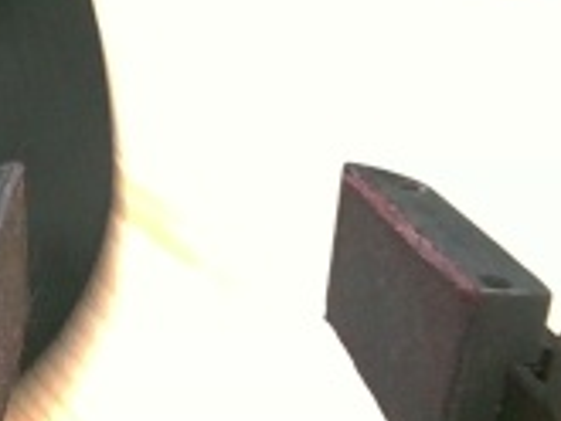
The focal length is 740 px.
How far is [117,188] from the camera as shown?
32.0 cm

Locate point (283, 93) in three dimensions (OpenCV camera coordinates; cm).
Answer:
(0.0, -6.0, 38.1)

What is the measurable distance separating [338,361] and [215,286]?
0.175ft

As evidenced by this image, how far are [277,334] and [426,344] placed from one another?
0.628ft

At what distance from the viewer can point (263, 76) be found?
0.39m

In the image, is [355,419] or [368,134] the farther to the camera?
[368,134]

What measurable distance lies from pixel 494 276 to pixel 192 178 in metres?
0.26

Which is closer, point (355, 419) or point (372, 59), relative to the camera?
point (355, 419)

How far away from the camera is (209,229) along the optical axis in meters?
0.31

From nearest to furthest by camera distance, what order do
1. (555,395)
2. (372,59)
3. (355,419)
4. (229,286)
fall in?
(555,395)
(355,419)
(229,286)
(372,59)

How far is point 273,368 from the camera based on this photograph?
26.2 centimetres

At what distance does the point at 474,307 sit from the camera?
77 millimetres

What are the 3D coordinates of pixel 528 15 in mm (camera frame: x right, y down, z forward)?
(133, -108, 442)

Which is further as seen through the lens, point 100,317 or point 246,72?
point 246,72

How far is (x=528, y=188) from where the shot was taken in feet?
1.11

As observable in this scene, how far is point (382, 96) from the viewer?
0.38 meters

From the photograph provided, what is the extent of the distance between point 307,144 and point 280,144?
1.2 centimetres

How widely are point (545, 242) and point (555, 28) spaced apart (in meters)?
0.17

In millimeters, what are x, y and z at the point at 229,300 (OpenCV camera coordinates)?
(-20, 34, 282)

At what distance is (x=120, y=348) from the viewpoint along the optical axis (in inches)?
10.35

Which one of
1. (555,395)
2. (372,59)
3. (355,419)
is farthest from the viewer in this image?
(372,59)

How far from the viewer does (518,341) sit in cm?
7.9

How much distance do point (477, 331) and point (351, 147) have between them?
27.8 centimetres
